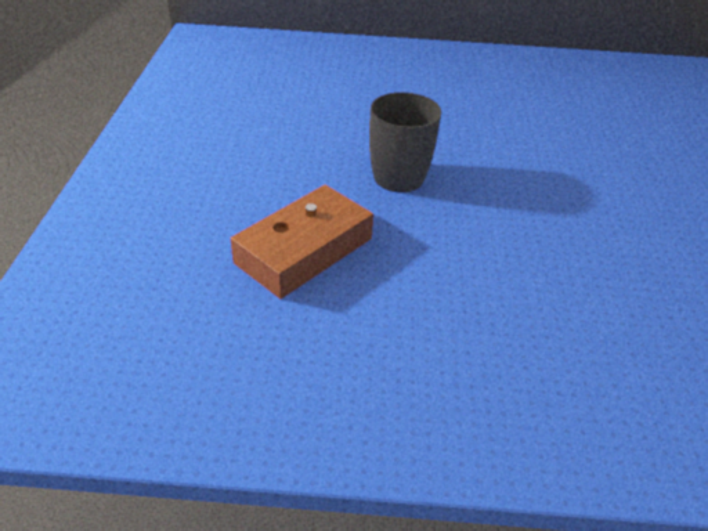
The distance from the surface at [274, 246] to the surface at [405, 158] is 23 cm.
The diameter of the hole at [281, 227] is 2 cm.
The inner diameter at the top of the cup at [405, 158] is 9 cm.
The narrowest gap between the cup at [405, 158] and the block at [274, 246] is 8 cm.
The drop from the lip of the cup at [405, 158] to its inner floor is 10 cm.
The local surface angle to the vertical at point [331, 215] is 90 deg.
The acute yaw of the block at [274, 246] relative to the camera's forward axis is 41 deg.
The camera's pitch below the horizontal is 43 deg.
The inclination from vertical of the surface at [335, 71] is 90 deg.
